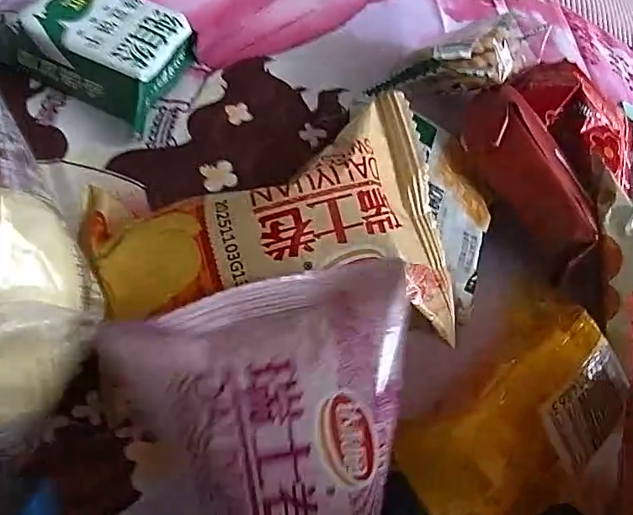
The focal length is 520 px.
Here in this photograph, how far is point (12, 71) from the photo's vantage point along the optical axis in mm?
171

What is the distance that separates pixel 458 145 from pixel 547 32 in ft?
0.67

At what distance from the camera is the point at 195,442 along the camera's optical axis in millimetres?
92

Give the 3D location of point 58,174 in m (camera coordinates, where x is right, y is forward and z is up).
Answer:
(-0.085, 0.158, 0.031)

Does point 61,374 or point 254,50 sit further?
point 254,50

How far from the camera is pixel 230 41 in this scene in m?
0.21

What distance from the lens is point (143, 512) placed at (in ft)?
0.39

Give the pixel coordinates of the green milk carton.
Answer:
(98, 47)

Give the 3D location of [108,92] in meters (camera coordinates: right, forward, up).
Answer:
(-0.070, 0.167, 0.061)

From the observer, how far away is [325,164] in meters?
0.12

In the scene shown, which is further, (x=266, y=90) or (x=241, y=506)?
(x=266, y=90)

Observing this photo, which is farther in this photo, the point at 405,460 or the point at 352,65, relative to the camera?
the point at 352,65

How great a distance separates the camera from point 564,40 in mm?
311

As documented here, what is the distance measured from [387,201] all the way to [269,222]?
0.03 meters

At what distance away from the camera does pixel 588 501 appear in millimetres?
116

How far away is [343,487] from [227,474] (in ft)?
0.07

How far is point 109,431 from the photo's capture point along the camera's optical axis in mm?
128

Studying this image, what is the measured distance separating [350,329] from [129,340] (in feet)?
0.15

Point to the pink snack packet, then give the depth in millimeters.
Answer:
(279, 431), 91 millimeters
